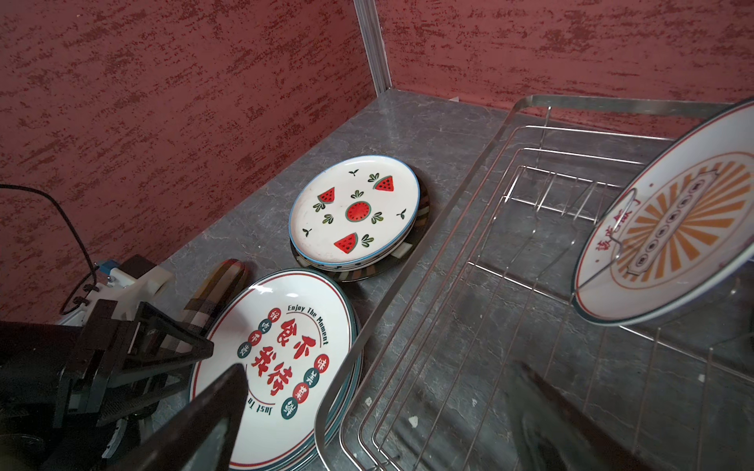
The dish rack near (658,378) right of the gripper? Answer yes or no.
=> yes
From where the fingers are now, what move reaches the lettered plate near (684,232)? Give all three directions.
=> right 9 inches, then up 0 inches, then forward 4 inches
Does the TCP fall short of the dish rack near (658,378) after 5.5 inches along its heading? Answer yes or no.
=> no
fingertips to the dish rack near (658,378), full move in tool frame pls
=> right 10 inches, then down 5 inches, then forward 3 inches
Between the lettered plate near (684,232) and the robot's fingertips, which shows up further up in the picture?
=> the lettered plate near (684,232)
